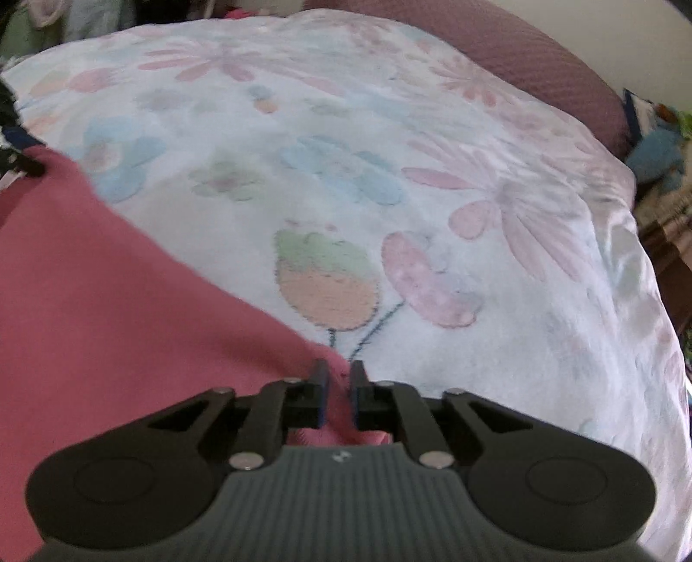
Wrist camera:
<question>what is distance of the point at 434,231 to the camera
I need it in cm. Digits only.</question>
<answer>30.4</answer>
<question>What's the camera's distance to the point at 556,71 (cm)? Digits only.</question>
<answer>98.1</answer>
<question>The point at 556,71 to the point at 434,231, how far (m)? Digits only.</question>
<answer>1.469</answer>
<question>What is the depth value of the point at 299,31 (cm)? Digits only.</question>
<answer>90.5</answer>
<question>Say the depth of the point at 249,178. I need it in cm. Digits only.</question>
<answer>26.9</answer>
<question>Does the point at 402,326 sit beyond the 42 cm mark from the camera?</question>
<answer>No.</answer>
